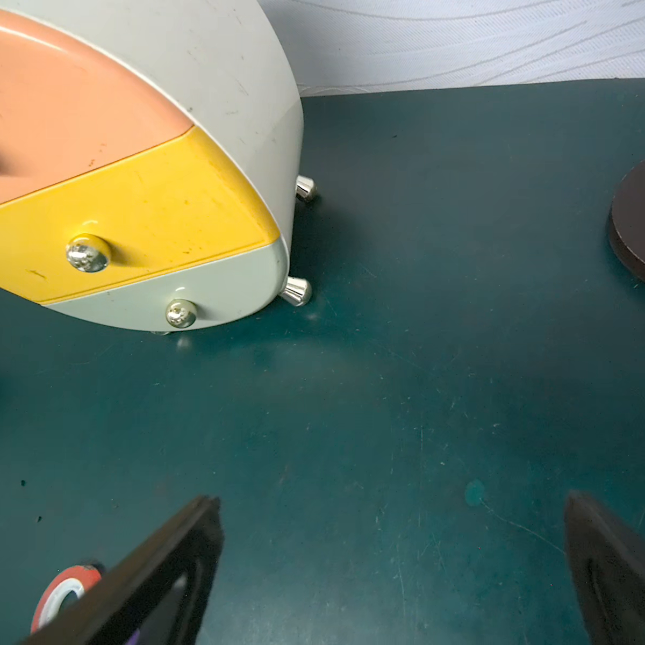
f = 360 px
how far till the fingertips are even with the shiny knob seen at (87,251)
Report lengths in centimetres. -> It's 14.5 cm.
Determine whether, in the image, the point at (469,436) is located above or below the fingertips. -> In the image, the point at (469,436) is above the fingertips.
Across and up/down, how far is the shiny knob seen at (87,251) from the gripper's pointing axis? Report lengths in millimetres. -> Move 178 mm to the left and 25 mm up.
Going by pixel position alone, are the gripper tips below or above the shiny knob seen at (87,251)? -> The gripper tips appear below the shiny knob seen at (87,251) in the image.
